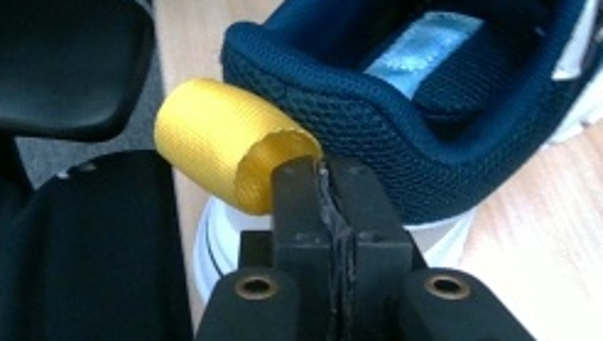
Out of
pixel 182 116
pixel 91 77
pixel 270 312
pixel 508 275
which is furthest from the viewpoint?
pixel 91 77

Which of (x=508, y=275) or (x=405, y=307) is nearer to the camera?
(x=405, y=307)

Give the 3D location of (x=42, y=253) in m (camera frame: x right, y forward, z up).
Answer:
(-0.135, 0.270, -0.043)

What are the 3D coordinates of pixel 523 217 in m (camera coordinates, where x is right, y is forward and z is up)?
(0.078, 0.192, -0.016)

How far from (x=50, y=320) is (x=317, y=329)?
21.8cm

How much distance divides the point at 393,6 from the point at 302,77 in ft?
0.262

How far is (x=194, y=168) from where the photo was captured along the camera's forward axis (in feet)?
0.402

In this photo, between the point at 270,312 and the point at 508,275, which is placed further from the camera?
the point at 508,275

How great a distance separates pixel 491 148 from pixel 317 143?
56 mm

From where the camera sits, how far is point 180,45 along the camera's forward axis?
23.9 centimetres

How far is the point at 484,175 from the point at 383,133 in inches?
1.85

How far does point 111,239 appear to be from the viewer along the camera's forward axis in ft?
0.900

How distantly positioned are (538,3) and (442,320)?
0.462 ft

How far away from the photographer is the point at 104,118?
0.827 ft

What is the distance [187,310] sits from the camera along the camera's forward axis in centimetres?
25.3

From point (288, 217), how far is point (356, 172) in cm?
2.0

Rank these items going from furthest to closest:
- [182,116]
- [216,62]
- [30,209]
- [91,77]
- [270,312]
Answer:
[30,209] → [91,77] → [216,62] → [182,116] → [270,312]

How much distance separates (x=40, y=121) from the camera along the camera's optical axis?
248mm

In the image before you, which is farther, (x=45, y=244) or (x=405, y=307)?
(x=45, y=244)

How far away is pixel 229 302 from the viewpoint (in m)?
0.068

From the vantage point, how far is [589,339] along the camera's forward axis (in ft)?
0.566

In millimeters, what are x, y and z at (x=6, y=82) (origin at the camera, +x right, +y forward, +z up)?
(-146, 255, 44)

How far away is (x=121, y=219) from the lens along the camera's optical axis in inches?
11.04
